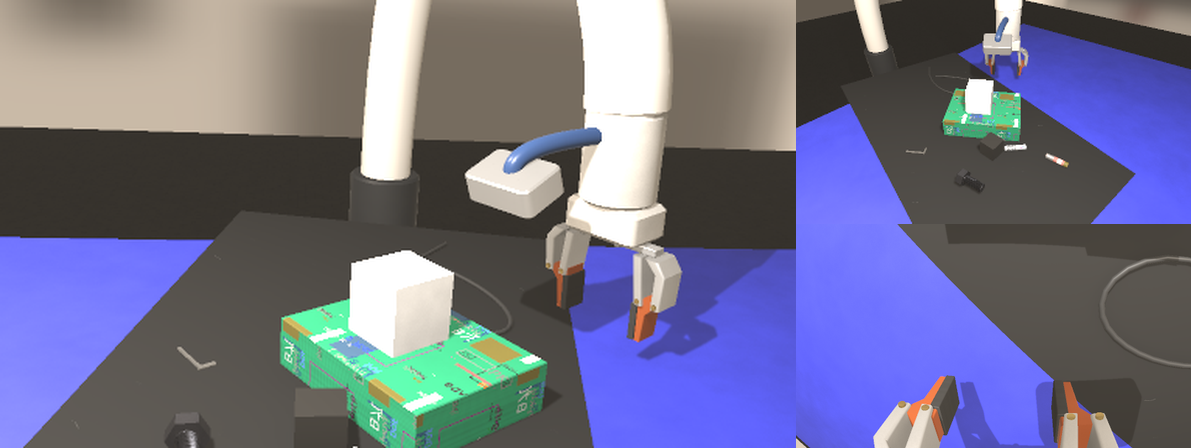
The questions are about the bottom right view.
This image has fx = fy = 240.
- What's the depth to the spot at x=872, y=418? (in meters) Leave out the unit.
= 0.243
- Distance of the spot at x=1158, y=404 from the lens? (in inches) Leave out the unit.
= 6.6
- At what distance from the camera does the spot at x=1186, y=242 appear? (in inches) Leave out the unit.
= 4.2
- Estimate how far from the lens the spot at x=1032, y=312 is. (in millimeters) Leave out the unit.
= 150
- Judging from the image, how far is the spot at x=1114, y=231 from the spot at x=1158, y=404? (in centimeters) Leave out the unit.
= 15.3
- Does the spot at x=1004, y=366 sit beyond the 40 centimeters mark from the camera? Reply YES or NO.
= NO.
